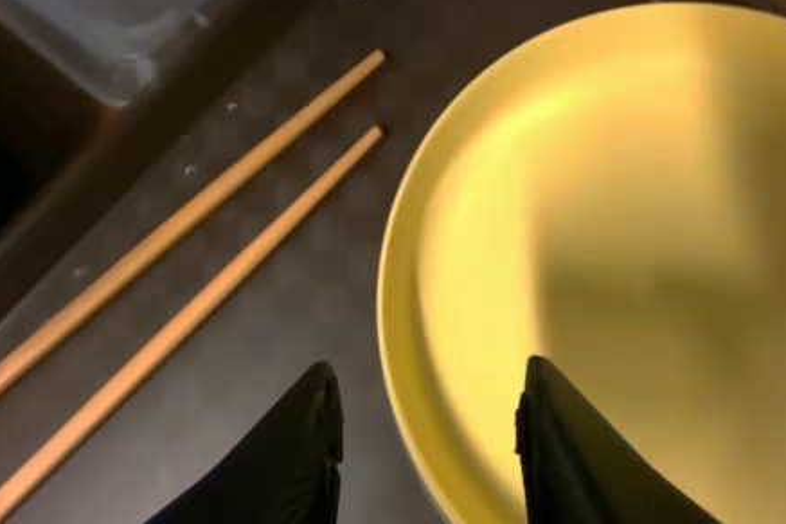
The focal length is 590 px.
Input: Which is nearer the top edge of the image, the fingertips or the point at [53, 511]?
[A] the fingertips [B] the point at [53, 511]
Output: [A] the fingertips
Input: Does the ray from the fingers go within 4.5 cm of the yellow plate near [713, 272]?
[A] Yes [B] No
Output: [B] No
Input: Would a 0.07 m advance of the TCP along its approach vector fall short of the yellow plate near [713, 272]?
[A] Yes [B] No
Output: [A] Yes
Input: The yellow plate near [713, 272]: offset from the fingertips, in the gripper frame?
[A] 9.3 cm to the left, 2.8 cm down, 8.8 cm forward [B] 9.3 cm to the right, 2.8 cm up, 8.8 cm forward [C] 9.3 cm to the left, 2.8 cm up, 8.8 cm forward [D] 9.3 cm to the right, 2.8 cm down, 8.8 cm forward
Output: [D] 9.3 cm to the right, 2.8 cm down, 8.8 cm forward
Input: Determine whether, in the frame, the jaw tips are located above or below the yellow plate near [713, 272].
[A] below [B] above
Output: [A] below
